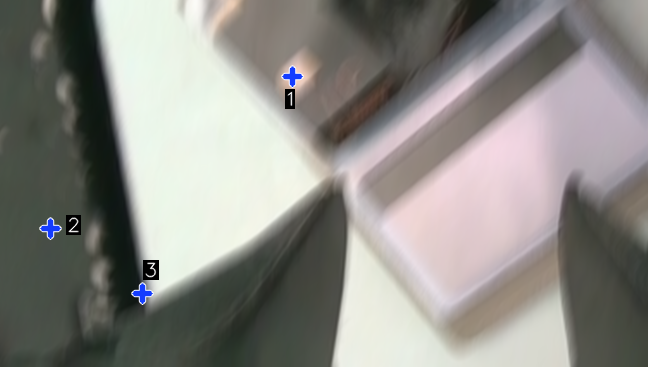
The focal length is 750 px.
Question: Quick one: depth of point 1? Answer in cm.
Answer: 23.6 centimeters

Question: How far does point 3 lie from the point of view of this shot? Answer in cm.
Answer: 28.9 centimeters

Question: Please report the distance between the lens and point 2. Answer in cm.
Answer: 29.1 centimeters

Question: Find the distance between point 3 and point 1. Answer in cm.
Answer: 10.5 centimeters

